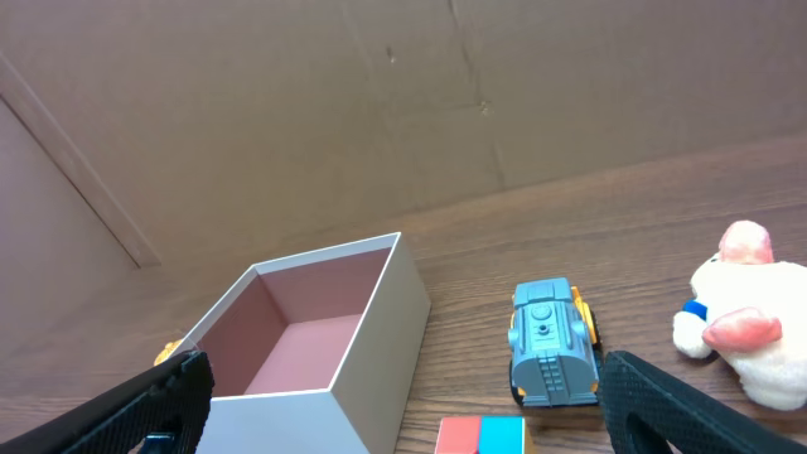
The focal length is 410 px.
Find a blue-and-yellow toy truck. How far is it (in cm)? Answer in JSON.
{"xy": [554, 343], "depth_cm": 24.3}
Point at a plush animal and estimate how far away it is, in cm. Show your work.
Pixel: (744, 319)
Opposite edges: (731, 364), (799, 265)
Apparent span = √((799 − 731)² + (364 − 265)²) = 120 px
Real span ≈ 6.8 cm
Distance from the camera = focal length × real span / apparent span = 410 × 6.8 / 120 = 23.2 cm
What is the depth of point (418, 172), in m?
0.644
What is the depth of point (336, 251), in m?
0.430
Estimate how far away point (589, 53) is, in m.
0.495
